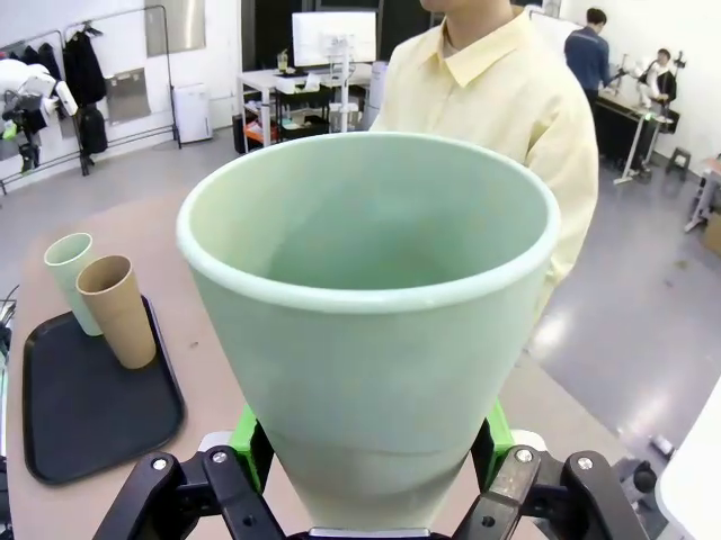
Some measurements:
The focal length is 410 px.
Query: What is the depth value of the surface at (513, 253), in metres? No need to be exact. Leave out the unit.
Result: 0.10
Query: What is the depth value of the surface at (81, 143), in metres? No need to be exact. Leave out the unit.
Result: 3.03
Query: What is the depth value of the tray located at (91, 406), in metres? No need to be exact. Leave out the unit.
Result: 0.48
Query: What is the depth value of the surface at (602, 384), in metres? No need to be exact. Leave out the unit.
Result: 1.64
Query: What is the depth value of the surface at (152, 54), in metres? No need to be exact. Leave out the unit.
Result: 3.12
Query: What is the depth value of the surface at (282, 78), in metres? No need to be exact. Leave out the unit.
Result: 2.97
